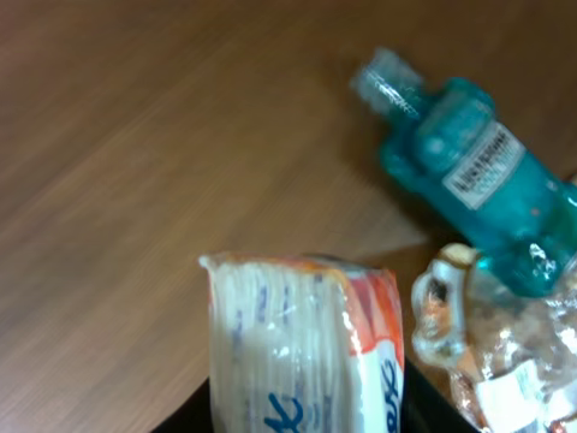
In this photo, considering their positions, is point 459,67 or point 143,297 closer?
point 143,297

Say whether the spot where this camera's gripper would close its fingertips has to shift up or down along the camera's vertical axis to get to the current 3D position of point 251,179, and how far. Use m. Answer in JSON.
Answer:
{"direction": "up", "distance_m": 0.056}

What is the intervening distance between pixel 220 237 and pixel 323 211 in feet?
0.208

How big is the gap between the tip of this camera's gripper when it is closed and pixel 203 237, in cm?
14.4

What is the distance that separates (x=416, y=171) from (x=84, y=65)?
19.7cm

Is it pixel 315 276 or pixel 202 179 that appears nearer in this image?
pixel 315 276

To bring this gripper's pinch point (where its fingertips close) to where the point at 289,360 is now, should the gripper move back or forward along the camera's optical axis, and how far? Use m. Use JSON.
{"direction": "back", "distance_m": 0.030}

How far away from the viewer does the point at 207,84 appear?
23.7cm

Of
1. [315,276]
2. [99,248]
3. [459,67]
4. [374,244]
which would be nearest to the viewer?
[315,276]

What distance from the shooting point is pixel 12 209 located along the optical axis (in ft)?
0.698

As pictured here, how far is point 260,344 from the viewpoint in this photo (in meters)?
0.067

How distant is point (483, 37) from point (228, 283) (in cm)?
29.2

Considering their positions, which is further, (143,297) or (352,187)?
(352,187)

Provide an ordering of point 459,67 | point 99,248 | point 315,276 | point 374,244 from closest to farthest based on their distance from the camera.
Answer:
1. point 315,276
2. point 99,248
3. point 374,244
4. point 459,67

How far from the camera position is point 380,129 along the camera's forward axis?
0.251 metres

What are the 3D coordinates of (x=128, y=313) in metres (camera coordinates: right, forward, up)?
(-0.085, 0.215, -0.052)

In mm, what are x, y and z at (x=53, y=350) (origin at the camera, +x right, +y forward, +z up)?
(-120, 208, -69)

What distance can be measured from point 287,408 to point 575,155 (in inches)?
12.21

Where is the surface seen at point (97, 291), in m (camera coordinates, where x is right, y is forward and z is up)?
(-0.101, 0.214, -0.040)

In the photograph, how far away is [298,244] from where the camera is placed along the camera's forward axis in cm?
23.4

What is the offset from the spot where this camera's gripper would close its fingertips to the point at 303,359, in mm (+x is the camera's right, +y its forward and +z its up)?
(-5, -31, 11)

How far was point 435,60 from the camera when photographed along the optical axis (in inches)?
10.40

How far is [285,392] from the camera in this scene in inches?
2.54

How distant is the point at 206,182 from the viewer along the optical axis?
0.230 metres

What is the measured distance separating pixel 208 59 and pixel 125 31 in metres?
0.049

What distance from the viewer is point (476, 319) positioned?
0.222 metres

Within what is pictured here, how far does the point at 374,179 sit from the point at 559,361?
0.159 meters
